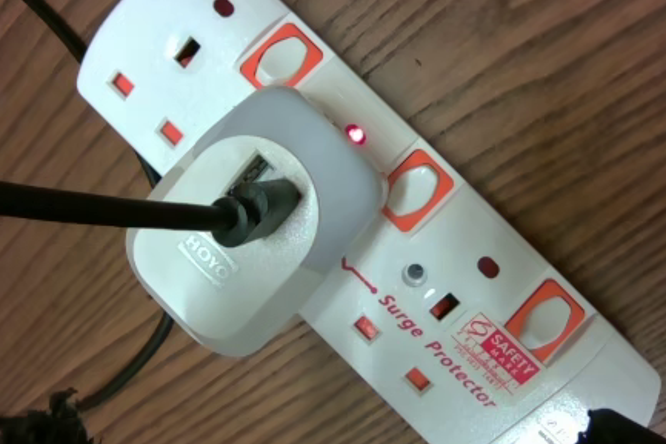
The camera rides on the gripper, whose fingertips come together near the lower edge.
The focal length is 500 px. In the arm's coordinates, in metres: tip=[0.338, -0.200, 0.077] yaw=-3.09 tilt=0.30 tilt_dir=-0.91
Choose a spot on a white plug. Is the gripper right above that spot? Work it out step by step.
White plug: pixel (233, 291)
Spot straight below the gripper: (378, 330)
Error right in the image ≈ -0.032 m
Error up in the image ≈ 0.020 m
Image right, in the arm's axes = (cos(yaw), sin(yaw)) = (cos(-3.09), sin(-3.09)) = (-0.999, -0.052)
Image up, in the arm's axes = (-sin(yaw), cos(yaw)) = (0.052, -0.999)
Move = error right × image right + error up × image up = -0.032 × (-0.999, -0.052) + 0.020 × (0.052, -0.999) = (0.033, -0.018) m
Target = tip + move = (0.338, -0.200) + (0.033, -0.018) = (0.371, -0.218) m
Length of the move = √(0.033² + (-0.018)²) = 0.038 m
Lined up (within 0.02 m)? 0.038 ≥ 0.02, so no
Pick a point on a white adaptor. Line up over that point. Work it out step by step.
White adaptor: pixel (442, 306)
Spot straight below the gripper: (378, 330)
Error right in the image ≈ 0.018 m
Error up in the image ≈ 0.009 m
Image right, in the arm's axes = (cos(yaw), sin(yaw)) = (cos(-3.09), sin(-3.09)) = (-0.999, -0.052)
Image up, in the arm's axes = (-sin(yaw), cos(yaw)) = (0.052, -0.999)
Move = error right × image right + error up × image up = 0.018 × (-0.999, -0.052) + 0.009 × (0.052, -0.999) = (-0.018, -0.010) m
Target = tip + move = (0.338, -0.200) + (-0.018, -0.010) = (0.320, -0.210) m
Length of the move = √((-0.018)² + (-0.010)²) = 0.021 m
Lined up to begin with (within 0.02 m)? 0.021 ≥ 0.02, so no
